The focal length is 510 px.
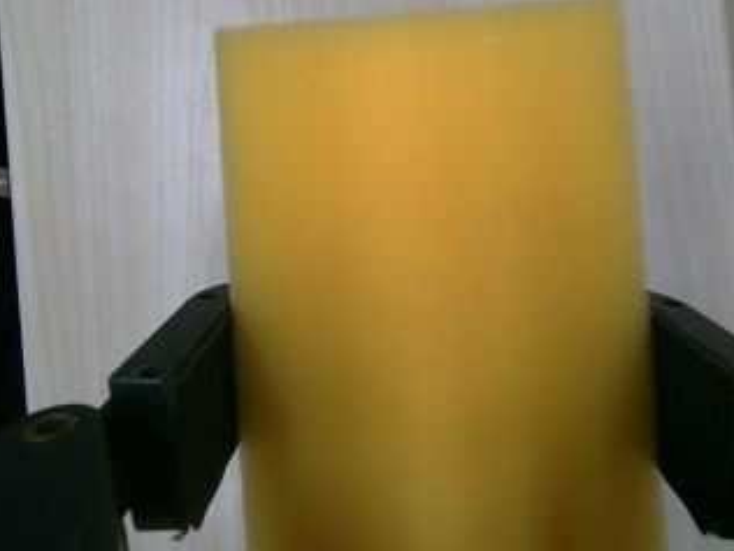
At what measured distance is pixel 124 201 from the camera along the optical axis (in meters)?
0.151

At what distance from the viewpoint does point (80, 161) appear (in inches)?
5.99

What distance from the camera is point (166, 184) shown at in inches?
5.94

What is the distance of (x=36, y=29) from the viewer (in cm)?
15.4

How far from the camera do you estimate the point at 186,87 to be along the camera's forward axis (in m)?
0.151

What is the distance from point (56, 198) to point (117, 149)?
0.076 feet

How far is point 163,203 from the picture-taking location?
15.1 cm

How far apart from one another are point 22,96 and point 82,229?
4.5cm

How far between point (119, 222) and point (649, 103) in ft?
0.527

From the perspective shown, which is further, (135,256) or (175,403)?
(135,256)

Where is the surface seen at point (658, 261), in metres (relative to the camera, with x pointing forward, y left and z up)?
(0.145, -0.085, 0.004)

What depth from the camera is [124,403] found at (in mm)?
68

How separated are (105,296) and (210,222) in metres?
0.038

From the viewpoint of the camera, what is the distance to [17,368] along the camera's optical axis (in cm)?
24.0

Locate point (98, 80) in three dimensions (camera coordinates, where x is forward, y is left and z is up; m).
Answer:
(0.153, 0.081, 0.059)

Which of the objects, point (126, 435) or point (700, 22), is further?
point (700, 22)

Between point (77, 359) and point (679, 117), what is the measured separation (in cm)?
19.1

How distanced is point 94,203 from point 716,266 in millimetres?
184

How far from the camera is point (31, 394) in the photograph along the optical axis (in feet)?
0.494

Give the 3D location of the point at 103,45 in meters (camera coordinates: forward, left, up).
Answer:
(0.153, 0.079, 0.069)

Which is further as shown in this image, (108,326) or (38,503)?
(108,326)
